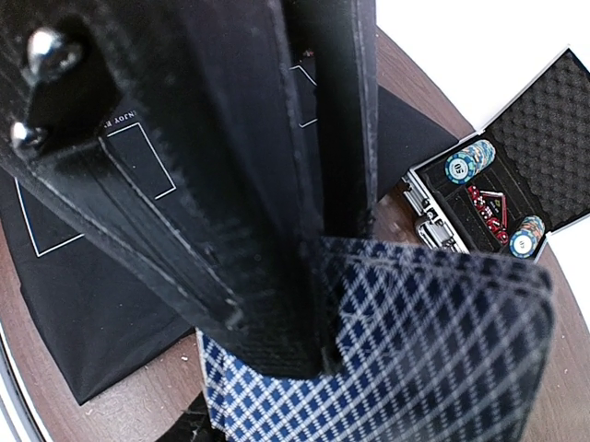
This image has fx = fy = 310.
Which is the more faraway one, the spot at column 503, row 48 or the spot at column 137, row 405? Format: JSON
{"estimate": "spot at column 503, row 48"}

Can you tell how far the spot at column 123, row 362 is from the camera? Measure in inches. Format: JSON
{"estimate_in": 7.9}

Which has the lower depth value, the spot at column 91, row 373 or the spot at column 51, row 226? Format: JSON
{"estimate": "spot at column 91, row 373"}

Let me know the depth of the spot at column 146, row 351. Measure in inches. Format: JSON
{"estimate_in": 8.2}

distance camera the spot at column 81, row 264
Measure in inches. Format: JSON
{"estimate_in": 8.7}

